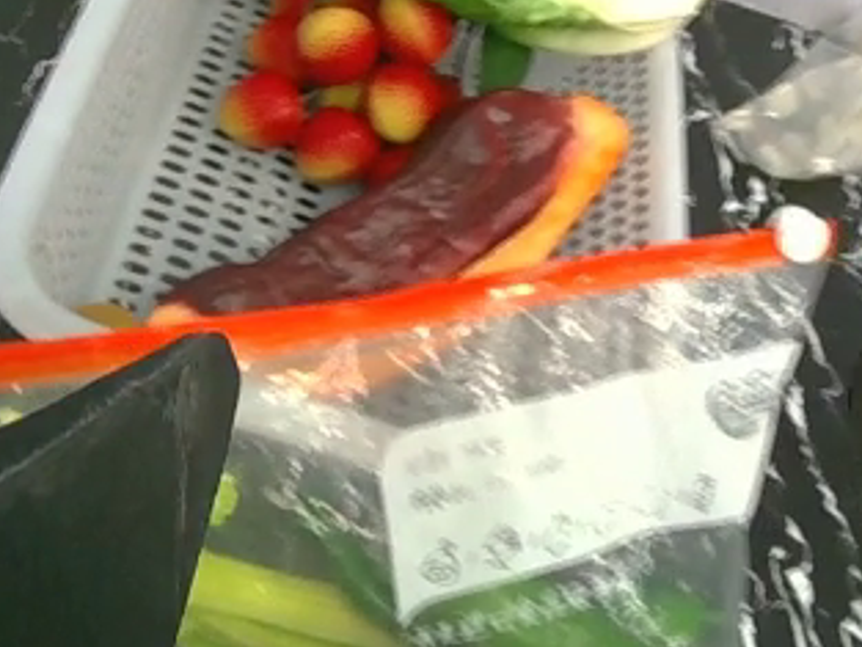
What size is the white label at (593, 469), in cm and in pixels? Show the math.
True size ≈ 12.5 cm
Opposite edges: (389, 531), (776, 415)
Size in the image = √((776 - 389)² + (531 - 415)²) = 404 px
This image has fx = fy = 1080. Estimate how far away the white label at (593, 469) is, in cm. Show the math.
Depth = focal length · true size / size in the image = 1080 · 12.5 / 404 = 33.4 cm
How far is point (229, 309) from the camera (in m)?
0.429
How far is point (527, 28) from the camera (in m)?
0.534
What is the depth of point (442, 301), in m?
0.319
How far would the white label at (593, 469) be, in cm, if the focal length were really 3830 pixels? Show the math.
Depth = focal length · true size / size in the image = 3830 · 12.5 / 404 = 118.5 cm
